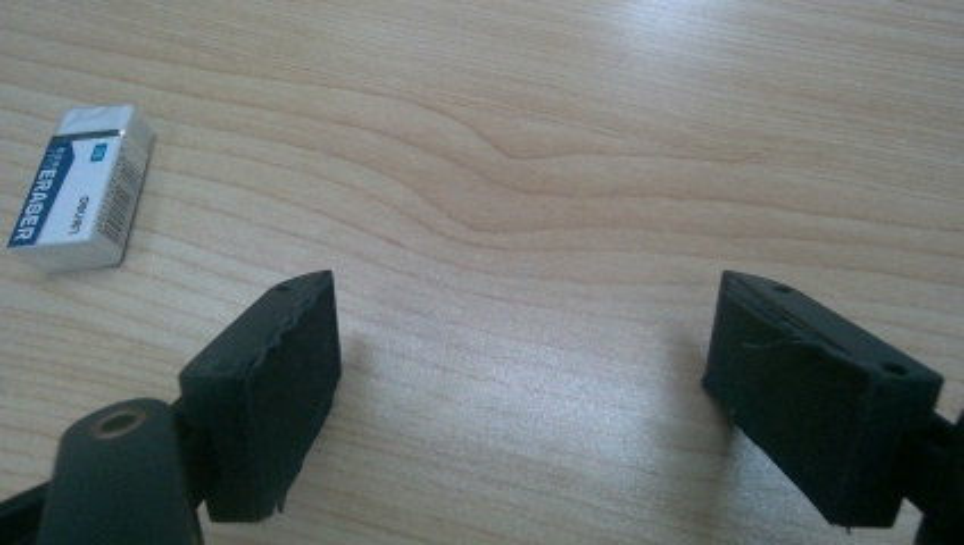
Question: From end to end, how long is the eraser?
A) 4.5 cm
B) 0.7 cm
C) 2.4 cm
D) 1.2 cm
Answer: A)

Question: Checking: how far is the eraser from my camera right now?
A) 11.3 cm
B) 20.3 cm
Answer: A)

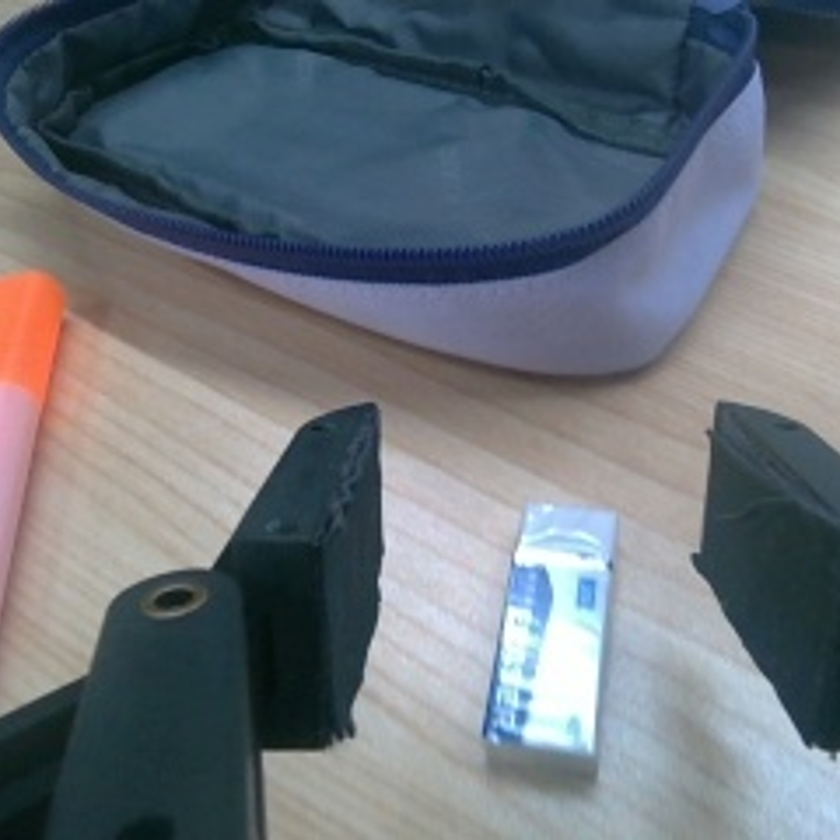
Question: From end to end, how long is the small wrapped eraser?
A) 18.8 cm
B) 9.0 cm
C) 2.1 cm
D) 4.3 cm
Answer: D)

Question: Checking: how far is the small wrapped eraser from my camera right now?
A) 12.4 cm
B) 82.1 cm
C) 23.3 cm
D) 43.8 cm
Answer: A)

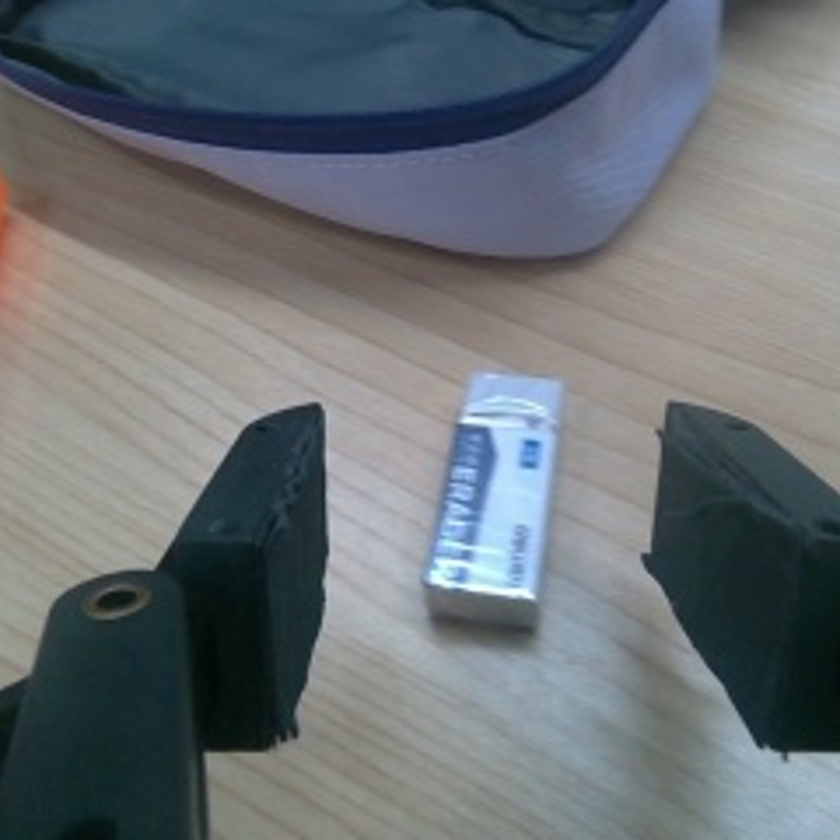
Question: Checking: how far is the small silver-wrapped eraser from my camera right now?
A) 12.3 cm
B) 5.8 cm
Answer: A)

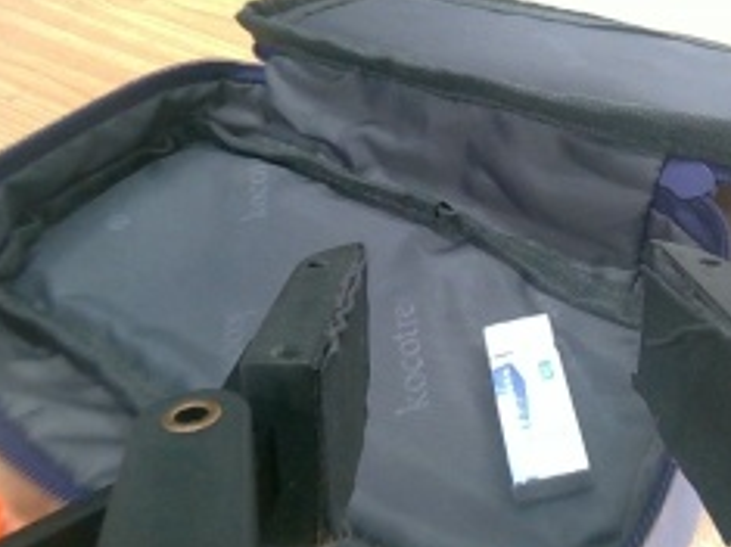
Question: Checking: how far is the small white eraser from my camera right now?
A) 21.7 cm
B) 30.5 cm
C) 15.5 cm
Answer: C)

